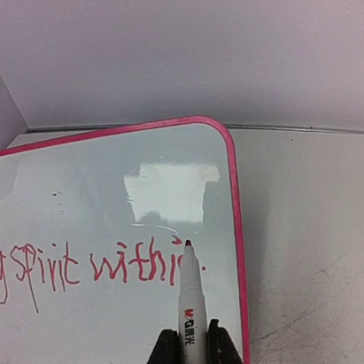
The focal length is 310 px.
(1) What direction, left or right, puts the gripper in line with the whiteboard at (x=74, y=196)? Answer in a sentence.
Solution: To line up with the whiteboard at (x=74, y=196), the gripper must shift left.
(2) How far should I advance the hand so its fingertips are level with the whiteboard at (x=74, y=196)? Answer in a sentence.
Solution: The fingertips would draw even with the whiteboard at (x=74, y=196) after a forward move of 15.9 cm.
